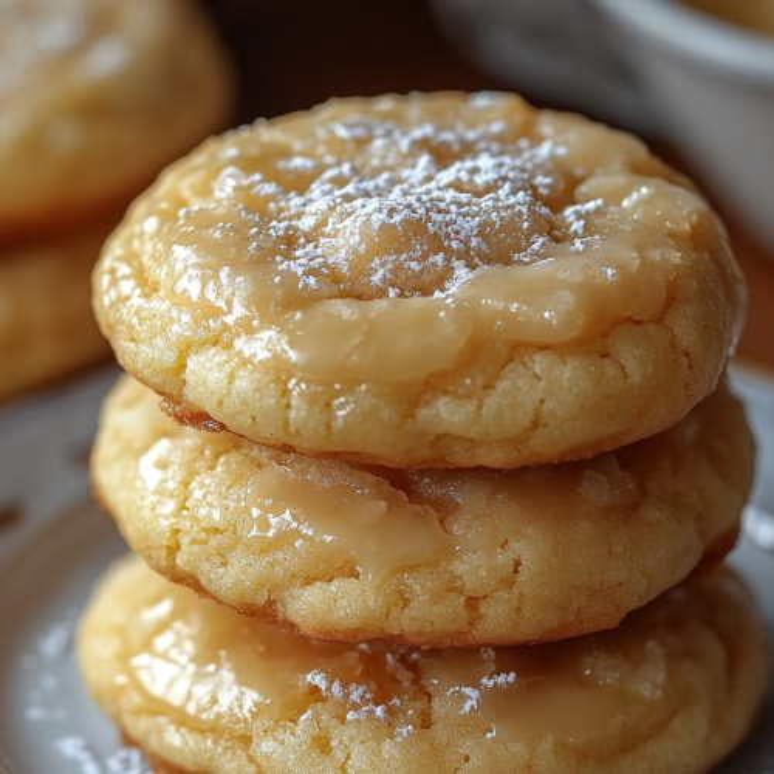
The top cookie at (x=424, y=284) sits 7.2 inches from the camera.
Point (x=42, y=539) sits 9.9 inches from the camera.
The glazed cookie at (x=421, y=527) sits 7.3 inches from the camera.
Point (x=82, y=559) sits 9.9 inches from the camera.
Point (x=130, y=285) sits 7.6 inches from the camera.
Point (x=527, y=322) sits 7.0 inches from the camera.
